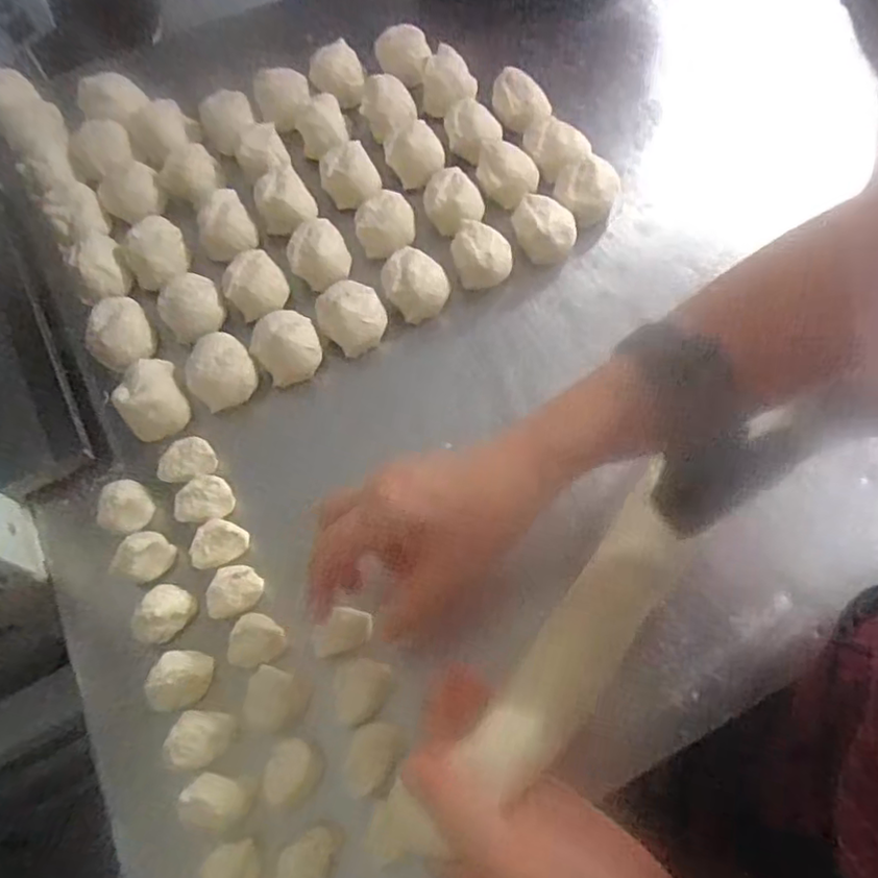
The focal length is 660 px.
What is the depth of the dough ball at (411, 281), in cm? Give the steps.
Edge pixels: (391, 255), (440, 312)
Actual span ≈ 5.7 cm
Apparent span = √((440 - 391)² + (312 - 255)²) = 75 px
Depth = focal length · actual span / apparent span = 660 · 5.7 / 75 = 50.2 cm
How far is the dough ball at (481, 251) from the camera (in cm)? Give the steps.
Edge pixels: (478, 221), (478, 291)
Actual span ≈ 5.4 cm
Apparent span = 291 - 221 = 70 px
Depth = focal length · actual span / apparent span = 660 · 5.4 / 70 = 50.9 cm
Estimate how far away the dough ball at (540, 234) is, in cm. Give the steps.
Edge pixels: (540, 194), (540, 266)
Actual span ≈ 5.7 cm
Apparent span = 266 - 194 = 72 px
Depth = focal length · actual span / apparent span = 660 · 5.7 / 72 = 52.2 cm
